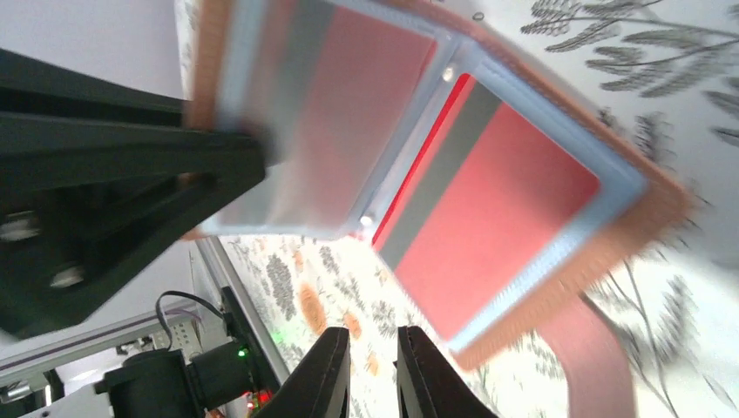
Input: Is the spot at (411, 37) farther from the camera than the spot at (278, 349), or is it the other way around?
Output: spot at (278, 349)
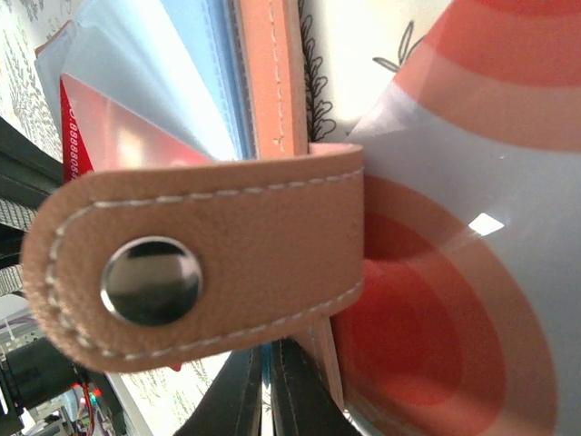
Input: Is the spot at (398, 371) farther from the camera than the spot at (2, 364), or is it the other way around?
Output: spot at (2, 364)
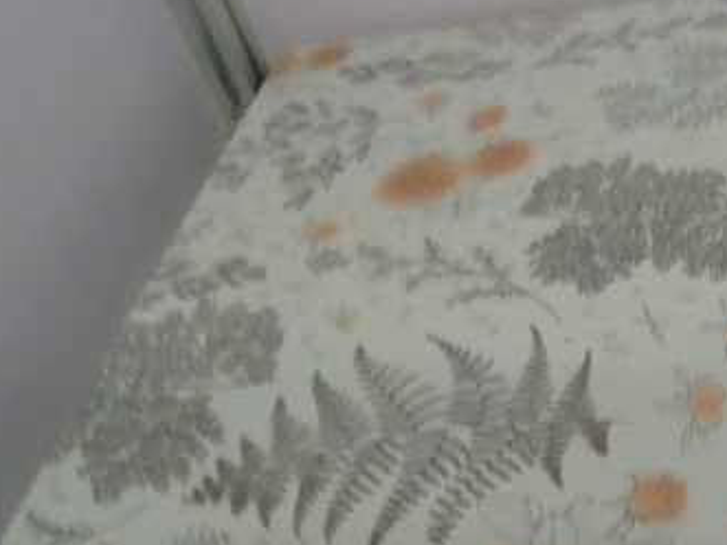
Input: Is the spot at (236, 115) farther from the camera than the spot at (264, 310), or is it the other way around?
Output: spot at (236, 115)
